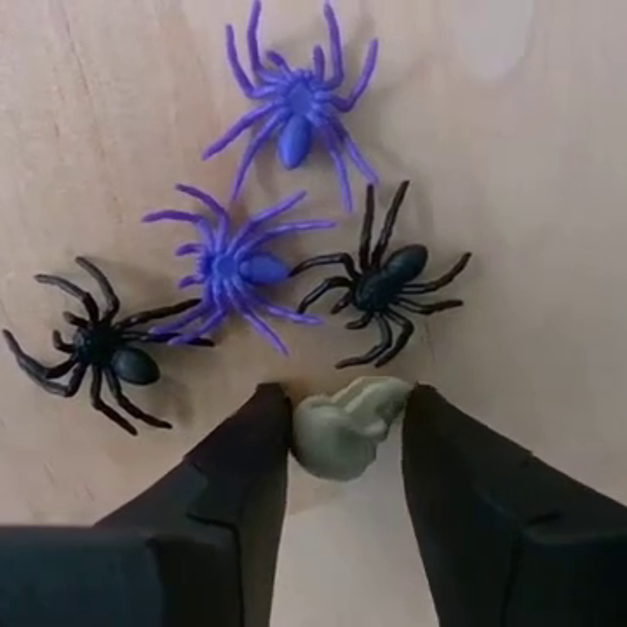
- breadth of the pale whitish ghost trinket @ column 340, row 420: 1.4 centimetres
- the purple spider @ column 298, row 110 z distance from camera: 9.1 centimetres
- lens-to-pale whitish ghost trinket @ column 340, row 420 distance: 9.6 centimetres
